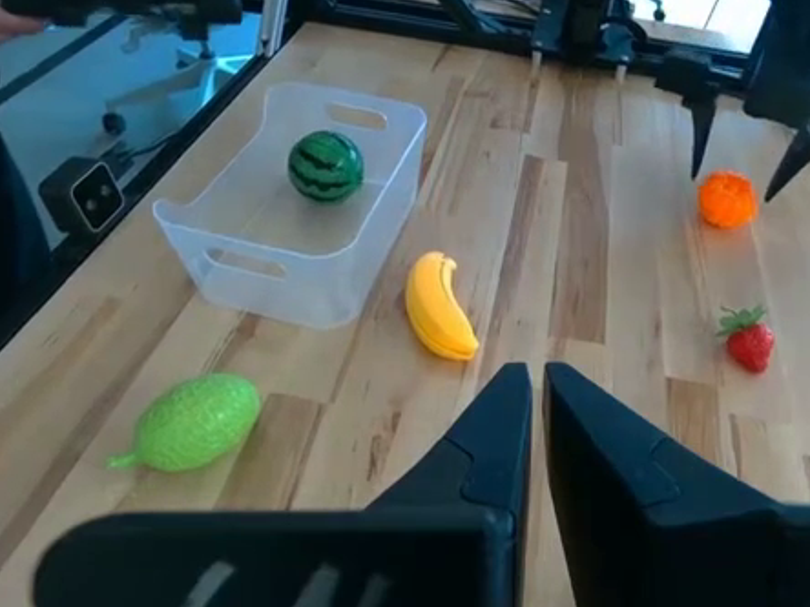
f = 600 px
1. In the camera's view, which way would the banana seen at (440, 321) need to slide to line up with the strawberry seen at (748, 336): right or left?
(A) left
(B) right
B
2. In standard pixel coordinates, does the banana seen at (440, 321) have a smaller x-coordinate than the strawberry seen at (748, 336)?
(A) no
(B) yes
B
